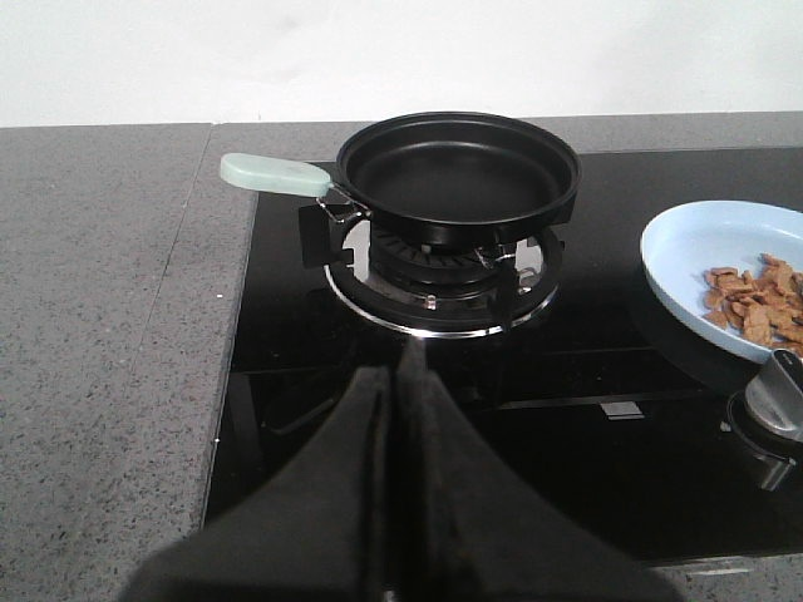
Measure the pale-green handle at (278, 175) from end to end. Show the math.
Actual size ≈ 6.3 cm
Edges: (221, 167), (331, 184)
Apparent size = sqrt((331 - 221)^2 + (184 - 167)^2) = 111 px
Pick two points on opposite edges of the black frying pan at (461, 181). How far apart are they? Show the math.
Actual size ≈ 21.9 cm
Edges: (227, 180), (577, 180)
Apparent size = 577 - 227 = 350 px
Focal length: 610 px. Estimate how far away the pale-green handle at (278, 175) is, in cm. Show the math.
Depth = focal length * actual size / apparent size = 610 * 6.3 / 111 = 34.6 cm
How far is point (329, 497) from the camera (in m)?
0.072
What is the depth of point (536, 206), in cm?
42.6
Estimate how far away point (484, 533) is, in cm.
6.4
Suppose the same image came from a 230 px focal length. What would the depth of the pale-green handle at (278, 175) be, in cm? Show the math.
Depth = focal length * actual size / apparent size = 230 * 6.3 / 111 = 13.1 cm
